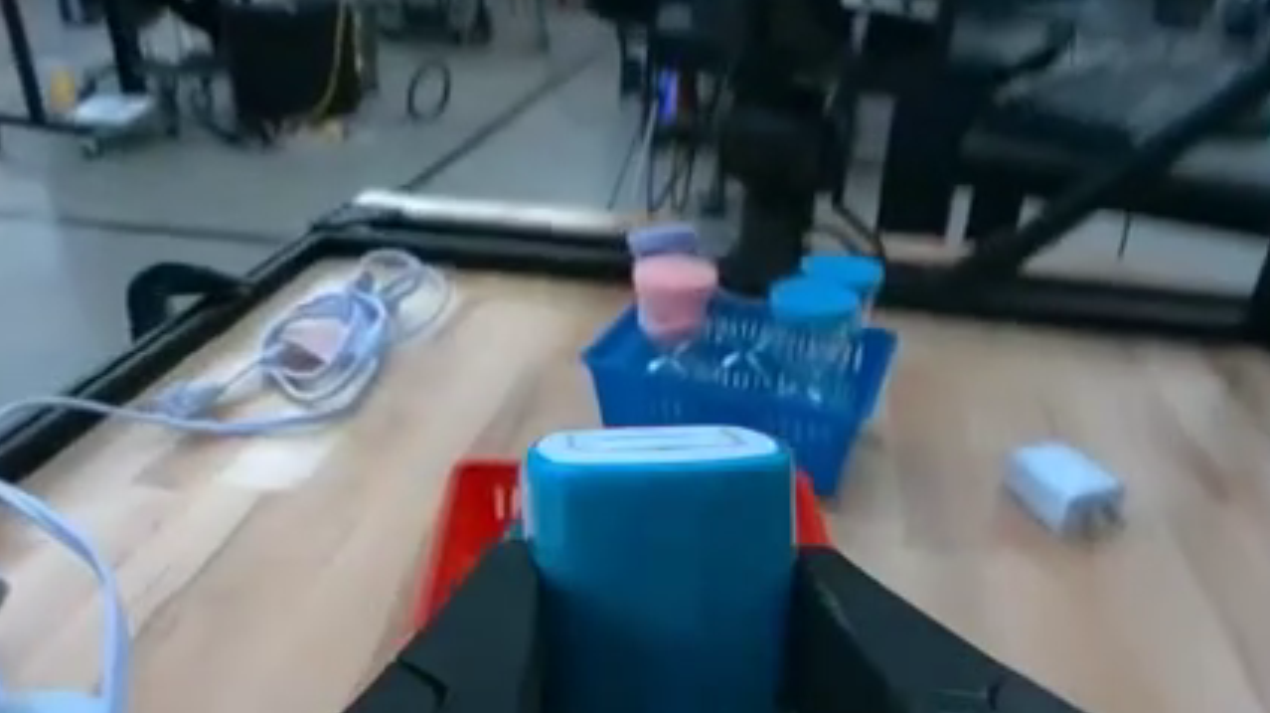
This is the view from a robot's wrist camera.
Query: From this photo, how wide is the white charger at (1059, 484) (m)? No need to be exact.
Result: About 0.06 m, judging by the image.
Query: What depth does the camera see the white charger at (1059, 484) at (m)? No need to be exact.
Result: I'd estimate 0.48 m.
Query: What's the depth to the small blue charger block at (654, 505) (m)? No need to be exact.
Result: Roughly 0.09 m from the viewpoint.
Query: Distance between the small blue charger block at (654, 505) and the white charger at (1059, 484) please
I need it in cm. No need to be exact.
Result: About 45 cm, straight-line.
